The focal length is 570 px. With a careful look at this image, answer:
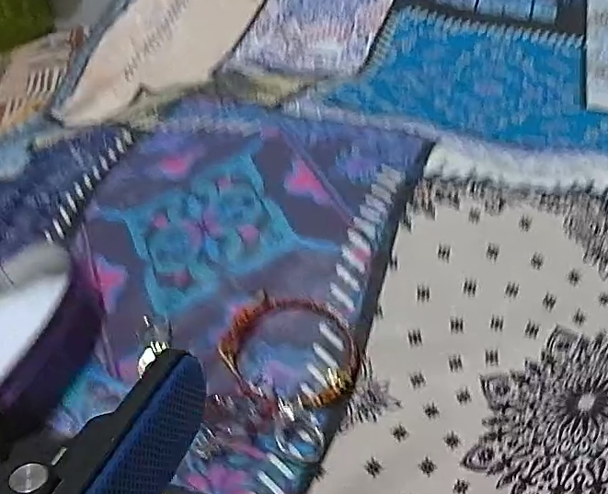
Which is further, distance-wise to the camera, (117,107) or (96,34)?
(96,34)

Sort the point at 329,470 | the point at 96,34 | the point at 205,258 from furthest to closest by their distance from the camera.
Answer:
the point at 96,34 > the point at 205,258 > the point at 329,470

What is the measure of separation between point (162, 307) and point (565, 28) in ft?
1.73

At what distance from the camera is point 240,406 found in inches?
9.79

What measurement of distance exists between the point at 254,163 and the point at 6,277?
0.16 m

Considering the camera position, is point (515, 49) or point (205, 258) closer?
point (205, 258)

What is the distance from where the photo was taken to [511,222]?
27.2cm

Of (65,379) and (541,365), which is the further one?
(65,379)

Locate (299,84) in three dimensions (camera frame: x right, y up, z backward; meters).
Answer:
(-0.007, 0.136, -0.466)

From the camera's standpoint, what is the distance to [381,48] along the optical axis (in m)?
0.58

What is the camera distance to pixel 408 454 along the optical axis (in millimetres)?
217

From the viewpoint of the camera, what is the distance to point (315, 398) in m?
0.25

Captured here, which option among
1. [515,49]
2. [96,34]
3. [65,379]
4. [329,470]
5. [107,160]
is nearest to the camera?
[329,470]

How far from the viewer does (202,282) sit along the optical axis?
29.1 centimetres

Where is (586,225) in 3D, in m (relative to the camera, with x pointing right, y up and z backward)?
(0.143, 0.010, -0.265)

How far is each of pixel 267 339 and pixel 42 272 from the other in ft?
0.43

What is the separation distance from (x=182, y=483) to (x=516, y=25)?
0.57 metres

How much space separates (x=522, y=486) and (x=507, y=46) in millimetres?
498

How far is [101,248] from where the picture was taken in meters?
0.33

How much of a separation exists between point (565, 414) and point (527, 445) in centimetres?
1.9

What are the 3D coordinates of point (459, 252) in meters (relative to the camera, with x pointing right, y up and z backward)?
(0.075, -0.003, -0.270)

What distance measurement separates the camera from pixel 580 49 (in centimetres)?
53.2

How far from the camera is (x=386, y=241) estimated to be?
283mm
